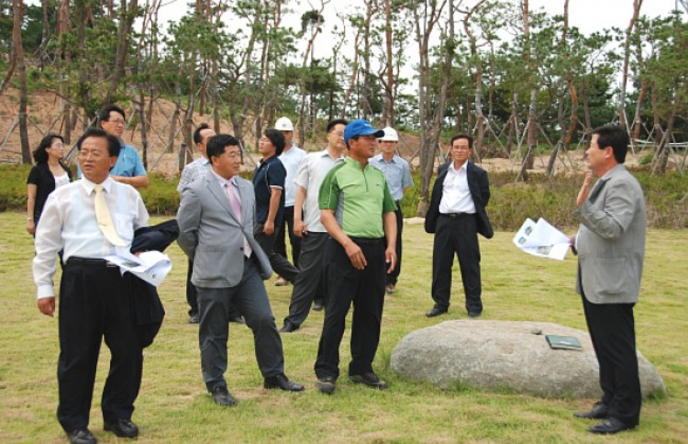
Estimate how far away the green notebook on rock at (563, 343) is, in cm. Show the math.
Edges: (547, 342), (580, 342)
Physical size ≈ 21.0 cm
Size in pixels = 580 - 547 = 33 px
Focal length ≈ 730 px
Distance = focal length * physical size / size in pixels = 730 * 21.0 / 33 = 464.5 cm
